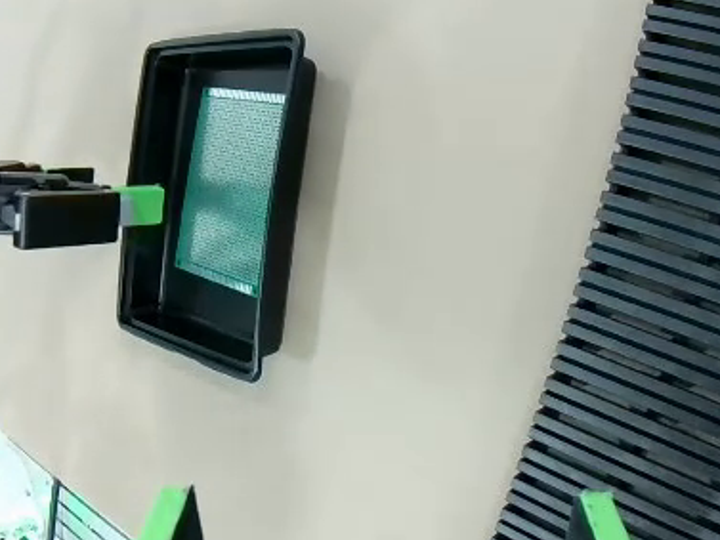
1. How far is pixel [172, 235] from where the picture was taken?
A. 9.7 cm B. 95.5 cm C. 20.8 cm D. 44.6 cm
D
2. Next, the distance between pixel [127, 144] and pixel [421, 537].
A. 11.4 cm B. 19.8 cm C. 34.3 cm
C
3. Which one is farther, camera-wise: pixel [211, 92] or pixel [415, 416]?
A. pixel [415, 416] B. pixel [211, 92]
B
4. How far away from the viewer does pixel [115, 409] sit?
A. 105.1 cm B. 23.6 cm C. 49.8 cm
C
